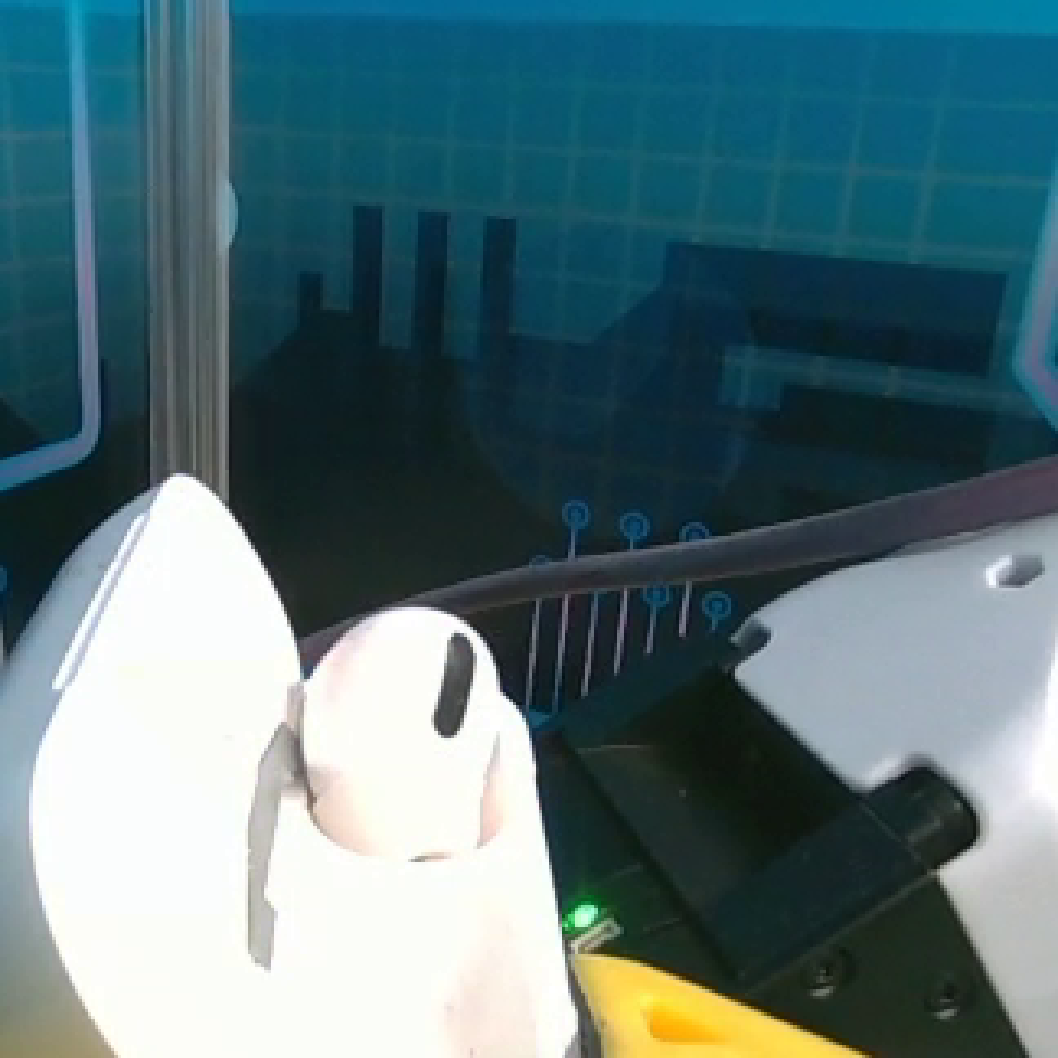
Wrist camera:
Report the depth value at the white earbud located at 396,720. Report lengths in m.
Roughly 0.091 metres from the viewpoint.
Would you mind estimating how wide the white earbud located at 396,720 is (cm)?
Somewhere near 1.4 centimetres.
